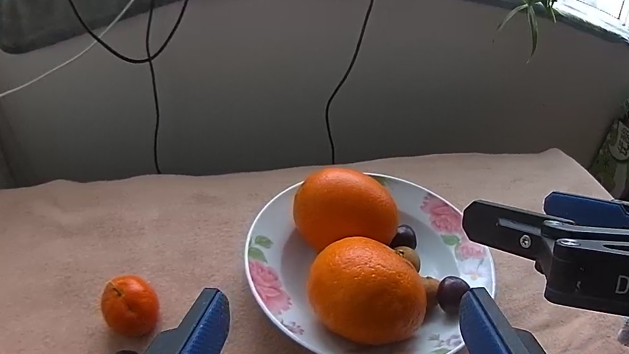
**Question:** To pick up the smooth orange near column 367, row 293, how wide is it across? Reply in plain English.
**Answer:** I'd put it at 72mm.

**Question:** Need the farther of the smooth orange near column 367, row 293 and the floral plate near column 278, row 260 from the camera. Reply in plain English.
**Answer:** The floral plate, by depth.

